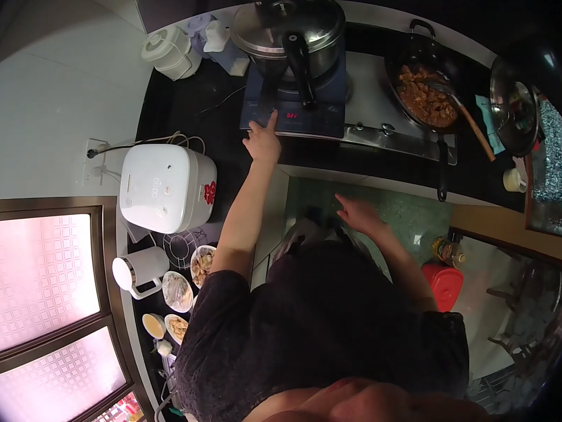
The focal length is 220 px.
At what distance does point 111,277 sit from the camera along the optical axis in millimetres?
706

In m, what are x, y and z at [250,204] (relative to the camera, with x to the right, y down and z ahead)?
(-0.065, -0.014, 0.464)

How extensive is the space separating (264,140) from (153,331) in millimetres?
1037

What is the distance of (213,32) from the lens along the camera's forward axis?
0.49 metres

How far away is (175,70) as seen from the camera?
70.2 cm

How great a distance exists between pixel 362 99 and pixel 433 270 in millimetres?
1330

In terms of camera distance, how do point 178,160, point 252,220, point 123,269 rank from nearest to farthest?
point 252,220 < point 178,160 < point 123,269

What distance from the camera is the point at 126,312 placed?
2.567 ft

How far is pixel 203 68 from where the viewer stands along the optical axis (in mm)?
773

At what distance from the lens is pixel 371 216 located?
46.4cm

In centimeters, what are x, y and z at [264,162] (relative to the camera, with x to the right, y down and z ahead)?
(-3.8, -11.1, 49.1)

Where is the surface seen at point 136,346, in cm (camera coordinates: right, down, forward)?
(-76.9, 75.2, 80.6)

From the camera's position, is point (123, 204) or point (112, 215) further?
point (112, 215)

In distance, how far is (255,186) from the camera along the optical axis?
1.574ft

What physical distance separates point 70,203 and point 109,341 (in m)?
0.69

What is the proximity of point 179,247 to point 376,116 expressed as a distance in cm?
90.5

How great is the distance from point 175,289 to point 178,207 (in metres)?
0.46

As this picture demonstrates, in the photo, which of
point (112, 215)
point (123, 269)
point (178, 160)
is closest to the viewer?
point (178, 160)

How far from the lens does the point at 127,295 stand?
79.7cm

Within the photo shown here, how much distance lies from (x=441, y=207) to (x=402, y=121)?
1.20m

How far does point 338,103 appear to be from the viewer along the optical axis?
0.54 metres

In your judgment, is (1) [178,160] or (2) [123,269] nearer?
(1) [178,160]

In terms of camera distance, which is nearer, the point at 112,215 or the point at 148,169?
the point at 148,169
